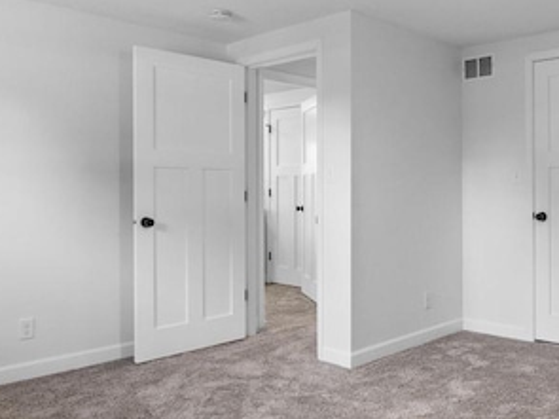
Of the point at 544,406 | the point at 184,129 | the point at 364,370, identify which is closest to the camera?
the point at 544,406

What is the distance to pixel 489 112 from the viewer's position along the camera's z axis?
455cm

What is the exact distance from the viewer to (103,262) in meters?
4.34

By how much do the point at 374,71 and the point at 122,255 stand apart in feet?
7.10

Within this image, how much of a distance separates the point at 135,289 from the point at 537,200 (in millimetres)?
2946

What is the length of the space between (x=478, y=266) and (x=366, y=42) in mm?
2013

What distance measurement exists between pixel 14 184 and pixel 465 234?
3214 mm

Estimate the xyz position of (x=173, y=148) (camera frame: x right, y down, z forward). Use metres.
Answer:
(-0.71, -0.43, 4.42)

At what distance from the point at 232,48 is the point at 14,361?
2.69 m

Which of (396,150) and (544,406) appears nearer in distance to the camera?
(544,406)

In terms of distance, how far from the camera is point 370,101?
403 cm

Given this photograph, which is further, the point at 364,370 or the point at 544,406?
the point at 364,370

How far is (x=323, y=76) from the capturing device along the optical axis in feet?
13.4

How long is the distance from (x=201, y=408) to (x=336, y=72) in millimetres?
2232

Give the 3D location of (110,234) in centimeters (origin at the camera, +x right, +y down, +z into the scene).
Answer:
(-110, 17, 437)

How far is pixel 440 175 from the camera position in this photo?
4559mm

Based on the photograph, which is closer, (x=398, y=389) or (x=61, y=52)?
(x=398, y=389)

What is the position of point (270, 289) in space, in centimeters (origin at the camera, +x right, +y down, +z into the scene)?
(-6, 94, 713)

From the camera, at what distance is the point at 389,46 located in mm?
4146

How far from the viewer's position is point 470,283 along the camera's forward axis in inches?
185

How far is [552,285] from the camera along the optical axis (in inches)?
164

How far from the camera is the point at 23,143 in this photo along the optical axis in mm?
4018

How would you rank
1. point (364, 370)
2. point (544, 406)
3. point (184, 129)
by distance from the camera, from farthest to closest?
point (184, 129) > point (364, 370) > point (544, 406)
